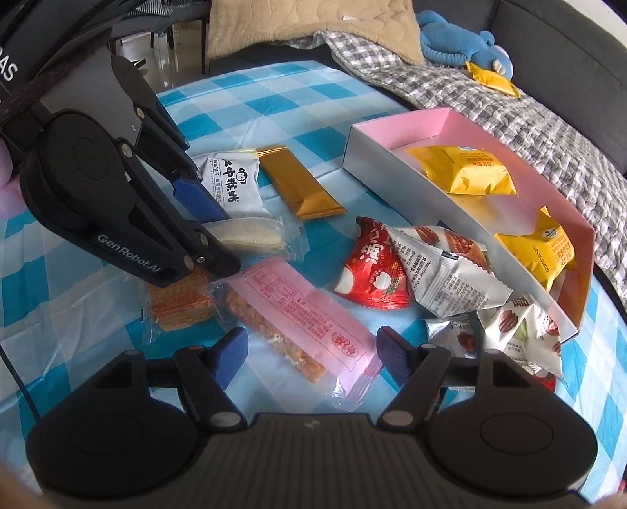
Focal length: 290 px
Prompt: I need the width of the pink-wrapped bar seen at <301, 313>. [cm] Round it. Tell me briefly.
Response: Around 4 cm across.

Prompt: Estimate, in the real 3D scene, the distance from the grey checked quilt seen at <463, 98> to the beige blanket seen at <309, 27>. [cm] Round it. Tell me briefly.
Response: Somewhere around 34 cm.

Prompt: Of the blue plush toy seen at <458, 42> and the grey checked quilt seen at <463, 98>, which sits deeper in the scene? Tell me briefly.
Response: The blue plush toy.

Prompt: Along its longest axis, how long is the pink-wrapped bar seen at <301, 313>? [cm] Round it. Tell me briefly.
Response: I make the pink-wrapped bar seen at <301, 313> about 8 cm.

